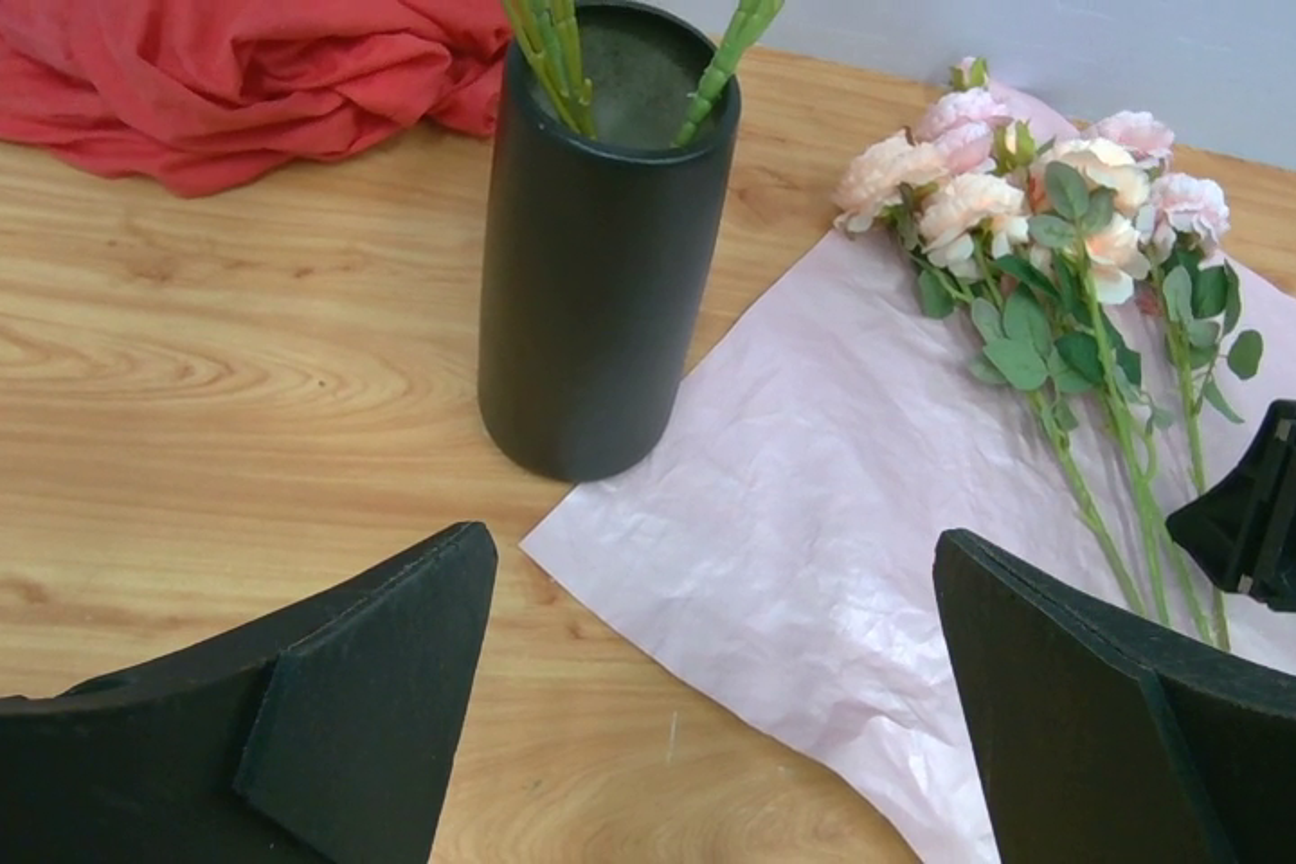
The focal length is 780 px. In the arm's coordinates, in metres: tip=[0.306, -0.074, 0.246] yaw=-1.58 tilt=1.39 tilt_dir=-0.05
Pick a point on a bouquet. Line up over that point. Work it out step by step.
Bouquet: at (1055, 229)
Where the gripper would land: (593, 729)
Error right in the picture ≈ 0.250 m
Error up in the picture ≈ 0.297 m
Picture right, in the arm's axes = (cos(yaw), sin(yaw)) = (cos(-1.58), sin(-1.58)) = (-0.009, -1.000)
Picture up, in the arm's axes = (-sin(yaw), cos(yaw)) = (1.000, -0.009)
Move = error right · picture right + error up · picture up = 0.250 · (-0.009, -1.000) + 0.297 · (1.000, -0.009) = (0.295, -0.253) m
Target = tip + move = (0.306, -0.074) + (0.295, -0.253) = (0.601, -0.327) m
Distance to move = √(0.295² + (-0.253)²) = 0.389 m
Lined up to begin with (within 0.02 m)? 0.389 ≥ 0.02, so no
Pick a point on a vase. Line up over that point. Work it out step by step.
Vase: at (605, 206)
Where the gripper would land: (593, 729)
Error right in the picture ≈ -0.026 m
Error up in the picture ≈ 0.117 m
Picture right, in the arm's axes = (cos(yaw), sin(yaw)) = (cos(-1.58), sin(-1.58)) = (-0.009, -1.000)
Picture up, in the arm's axes = (-sin(yaw), cos(yaw)) = (1.000, -0.009)
Move = error right · picture right + error up · picture up = -0.026 · (-0.009, -1.000) + 0.117 · (1.000, -0.009) = (0.117, 0.025) m
Target = tip + move = (0.306, -0.074) + (0.117, 0.025) = (0.423, -0.049) m
Distance to move = √(0.117² + 0.025²) = 0.120 m
Lined up to begin with (within 0.02 m)? 0.120 ≥ 0.02, so no
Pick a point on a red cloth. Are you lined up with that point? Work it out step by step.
Red cloth: at (186, 90)
Where the gripper would land: (593, 729)
Error right in the picture ≈ -0.228 m
Error up in the picture ≈ 0.265 m
Picture right, in the arm's axes = (cos(yaw), sin(yaw)) = (cos(-1.58), sin(-1.58)) = (-0.009, -1.000)
Picture up, in the arm's axes = (-sin(yaw), cos(yaw)) = (1.000, -0.009)
Move = error right · picture right + error up · picture up = -0.228 · (-0.009, -1.000) + 0.265 · (1.000, -0.009) = (0.267, 0.226) m
Target = tip + move = (0.306, -0.074) + (0.267, 0.226) = (0.573, 0.152) m
Distance to move = √(0.267² + 0.226²) = 0.350 m
Lined up (within 0.02 m)? 0.350 ≥ 0.02, so no
